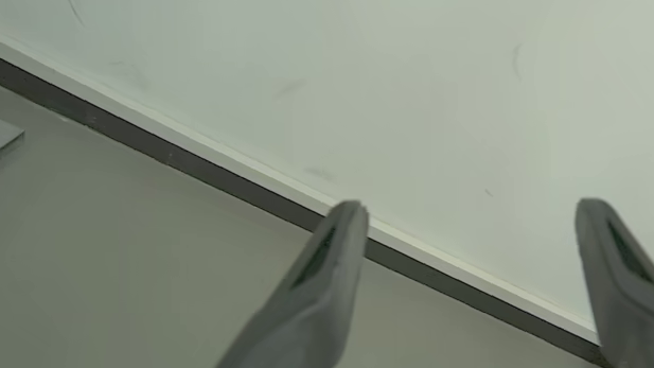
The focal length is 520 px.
Prompt: How far is it from the surface at (162, 123) over to the surface at (563, 34) (centimetres)?
Response: 51.4

Prompt: What distance is the surface at (635, 84) from the camera at (centimetres)?
Response: 51.9

Prompt: From where this photo was taken, how far away is the surface at (218, 40) (centimetres)?
Response: 65.0

Prompt: Estimate the distance that separates the surface at (414, 272) and the surface at (218, 40). Use centimetres.
Response: 41.5

Prompt: Depth ordering question: the surface at (581, 89) in front of the surface at (109, 60) relative to the camera? Answer yes or no.
Response: Yes

Prompt: Which one is closer up, the surface at (563, 34) or the surface at (162, 123)?
Response: surface at (563, 34)

Prompt: what depth is the surface at (414, 272) at
Use centimetres.
Response: 77.6

